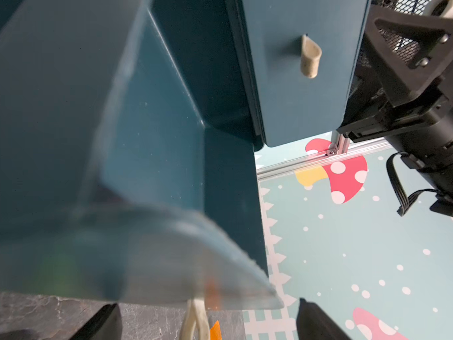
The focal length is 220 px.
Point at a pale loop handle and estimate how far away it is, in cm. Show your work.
Pixel: (194, 319)
Edge pixels: (180, 330), (209, 332)
Apparent size = √((209 − 180)² + (332 − 330)²) = 29 px
Real size ≈ 1.2 cm
Distance = focal length × real size ÷ apparent size = 220 × 1.2 ÷ 29 = 9.1 cm
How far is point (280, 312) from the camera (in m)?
0.670
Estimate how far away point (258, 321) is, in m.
0.682
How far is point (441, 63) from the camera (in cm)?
16.9
